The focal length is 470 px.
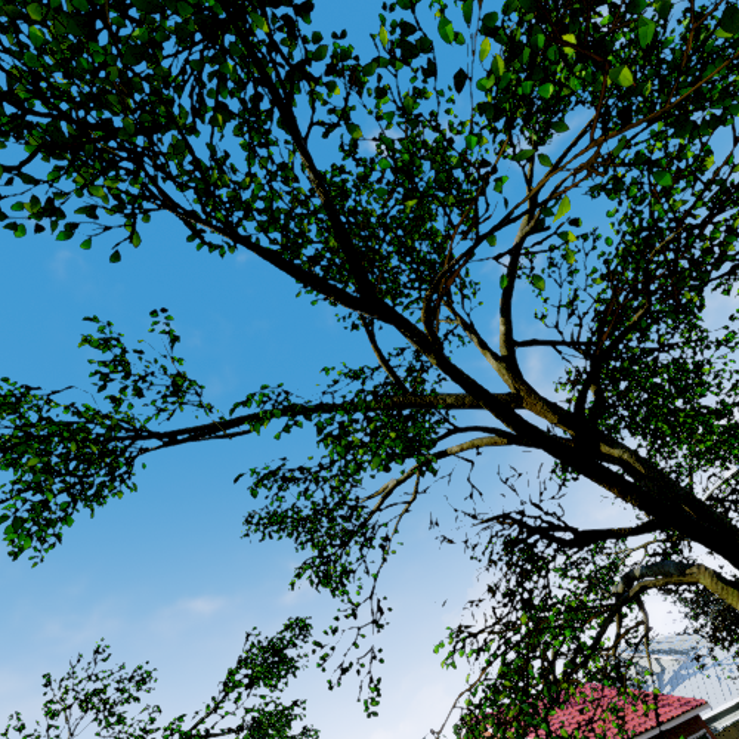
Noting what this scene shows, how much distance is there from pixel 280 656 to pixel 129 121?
96.3 ft

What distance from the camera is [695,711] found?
20.7 meters

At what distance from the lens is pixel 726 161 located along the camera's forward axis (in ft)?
17.1

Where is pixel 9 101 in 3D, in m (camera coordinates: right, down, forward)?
(-2.52, -1.86, 3.58)

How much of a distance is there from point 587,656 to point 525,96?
676 cm

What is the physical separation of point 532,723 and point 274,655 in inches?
1022

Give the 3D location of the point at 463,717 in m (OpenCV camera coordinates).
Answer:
(1.22, 4.54, 5.78)

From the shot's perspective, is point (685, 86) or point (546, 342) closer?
point (685, 86)

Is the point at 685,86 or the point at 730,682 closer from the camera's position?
the point at 685,86

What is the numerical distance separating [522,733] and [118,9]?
8861mm

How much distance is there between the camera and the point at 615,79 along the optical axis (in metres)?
2.48

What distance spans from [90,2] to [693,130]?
4.30 meters

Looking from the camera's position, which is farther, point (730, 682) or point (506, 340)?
point (730, 682)

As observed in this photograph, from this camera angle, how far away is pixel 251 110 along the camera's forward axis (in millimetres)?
5702

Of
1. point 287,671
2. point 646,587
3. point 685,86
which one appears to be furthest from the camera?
point 287,671

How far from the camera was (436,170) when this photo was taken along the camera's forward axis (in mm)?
4132

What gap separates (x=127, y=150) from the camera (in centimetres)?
377

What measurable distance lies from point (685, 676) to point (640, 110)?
40.7m

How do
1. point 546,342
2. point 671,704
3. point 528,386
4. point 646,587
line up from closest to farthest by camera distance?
1. point 646,587
2. point 528,386
3. point 546,342
4. point 671,704

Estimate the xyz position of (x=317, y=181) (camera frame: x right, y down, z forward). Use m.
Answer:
(-0.38, -1.37, 3.62)

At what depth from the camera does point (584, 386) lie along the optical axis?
5.97m

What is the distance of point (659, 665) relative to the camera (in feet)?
109

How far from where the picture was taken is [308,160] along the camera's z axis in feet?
11.5
